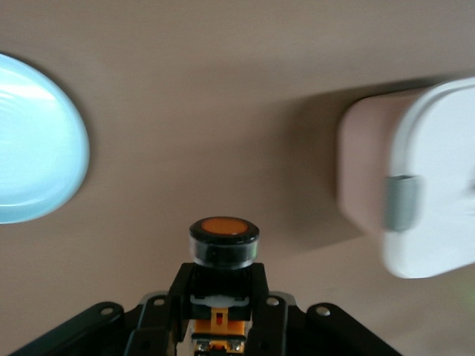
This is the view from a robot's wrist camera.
Question: Say the depth of the switch. (in cm)
Answer: The switch sits about 12.9 centimetres away.

Question: the switch broader than 6 centimetres
Answer yes or no.
Answer: no

